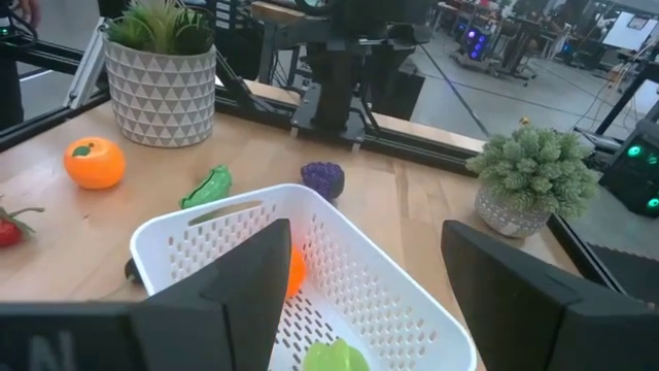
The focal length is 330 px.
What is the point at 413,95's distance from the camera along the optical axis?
98.14 inches

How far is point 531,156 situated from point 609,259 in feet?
7.437

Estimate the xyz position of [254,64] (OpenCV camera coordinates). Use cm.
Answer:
(-42.7, -68.8, 192.7)

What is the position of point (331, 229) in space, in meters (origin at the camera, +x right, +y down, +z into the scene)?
(0.002, 0.039, 0.282)

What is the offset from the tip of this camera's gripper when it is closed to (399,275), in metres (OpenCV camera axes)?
(0.040, 0.048, 0.130)

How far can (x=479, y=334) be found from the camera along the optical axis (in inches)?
3.17

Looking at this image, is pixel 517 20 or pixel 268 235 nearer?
pixel 268 235

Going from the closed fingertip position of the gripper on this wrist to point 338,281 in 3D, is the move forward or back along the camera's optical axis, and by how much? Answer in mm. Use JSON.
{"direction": "forward", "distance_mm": 175}

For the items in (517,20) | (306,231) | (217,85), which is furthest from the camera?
(517,20)

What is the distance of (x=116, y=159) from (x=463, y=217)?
44.6 centimetres

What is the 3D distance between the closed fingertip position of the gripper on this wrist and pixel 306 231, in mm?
198

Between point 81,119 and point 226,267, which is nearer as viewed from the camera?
point 226,267

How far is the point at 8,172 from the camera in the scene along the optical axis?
353 mm

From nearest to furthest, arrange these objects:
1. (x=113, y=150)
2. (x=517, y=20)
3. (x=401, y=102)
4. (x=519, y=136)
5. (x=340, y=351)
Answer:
1. (x=340, y=351)
2. (x=113, y=150)
3. (x=519, y=136)
4. (x=401, y=102)
5. (x=517, y=20)

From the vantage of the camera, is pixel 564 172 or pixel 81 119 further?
pixel 81 119

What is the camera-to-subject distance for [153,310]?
3.6 centimetres

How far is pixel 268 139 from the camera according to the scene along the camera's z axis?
541 millimetres

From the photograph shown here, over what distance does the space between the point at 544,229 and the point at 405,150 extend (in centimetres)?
24.5

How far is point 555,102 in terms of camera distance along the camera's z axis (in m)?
4.457

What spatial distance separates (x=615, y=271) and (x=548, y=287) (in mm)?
2558

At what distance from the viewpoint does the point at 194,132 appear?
0.464m

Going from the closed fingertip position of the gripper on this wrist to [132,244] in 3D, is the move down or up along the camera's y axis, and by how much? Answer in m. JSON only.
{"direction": "down", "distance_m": 0.020}

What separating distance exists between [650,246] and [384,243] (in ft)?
9.664

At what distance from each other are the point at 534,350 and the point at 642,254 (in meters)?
3.014

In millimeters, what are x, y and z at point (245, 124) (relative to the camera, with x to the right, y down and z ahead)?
(-141, -100, 567)

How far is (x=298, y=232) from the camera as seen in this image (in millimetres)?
310

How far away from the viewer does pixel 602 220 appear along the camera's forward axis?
2508 mm
